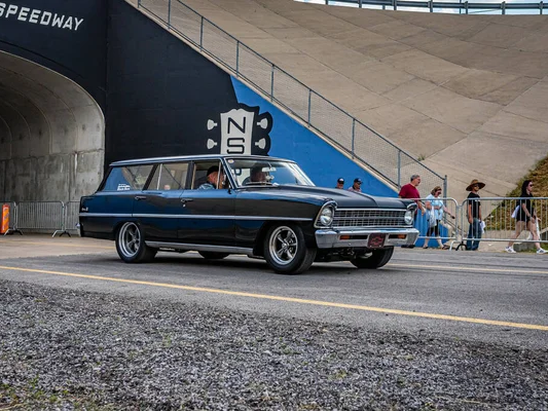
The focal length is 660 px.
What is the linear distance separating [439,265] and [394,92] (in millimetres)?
21427

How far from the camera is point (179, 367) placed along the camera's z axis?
12.7 ft

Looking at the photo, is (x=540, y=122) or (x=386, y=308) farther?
(x=540, y=122)

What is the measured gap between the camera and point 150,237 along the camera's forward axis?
35.0 feet

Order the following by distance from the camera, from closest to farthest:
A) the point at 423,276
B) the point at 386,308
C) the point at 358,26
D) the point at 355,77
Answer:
the point at 386,308, the point at 423,276, the point at 355,77, the point at 358,26

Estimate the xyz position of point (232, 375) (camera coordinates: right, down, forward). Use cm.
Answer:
(-23, 95, 367)

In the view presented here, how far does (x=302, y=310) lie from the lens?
19.6 ft

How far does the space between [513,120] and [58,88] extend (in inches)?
733

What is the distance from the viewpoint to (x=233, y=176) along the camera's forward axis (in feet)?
32.2

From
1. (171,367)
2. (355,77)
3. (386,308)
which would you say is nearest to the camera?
(171,367)

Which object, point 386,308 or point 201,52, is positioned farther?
point 201,52

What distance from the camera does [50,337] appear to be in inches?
185

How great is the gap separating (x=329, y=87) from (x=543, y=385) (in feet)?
90.1

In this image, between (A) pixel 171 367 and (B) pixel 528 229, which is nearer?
(A) pixel 171 367

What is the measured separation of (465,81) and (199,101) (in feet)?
55.0

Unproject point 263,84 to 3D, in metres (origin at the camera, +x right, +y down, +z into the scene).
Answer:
(-0.34, -4.00, 21.75)

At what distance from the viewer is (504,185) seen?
22.7 m

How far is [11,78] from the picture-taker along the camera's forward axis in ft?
73.4

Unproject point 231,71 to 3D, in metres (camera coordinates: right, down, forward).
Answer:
(-1.37, -4.35, 21.28)

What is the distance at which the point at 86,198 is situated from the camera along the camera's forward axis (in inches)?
468

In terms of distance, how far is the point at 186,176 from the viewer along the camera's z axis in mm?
10428

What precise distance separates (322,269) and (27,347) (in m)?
6.04

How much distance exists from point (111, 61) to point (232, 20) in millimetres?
16305
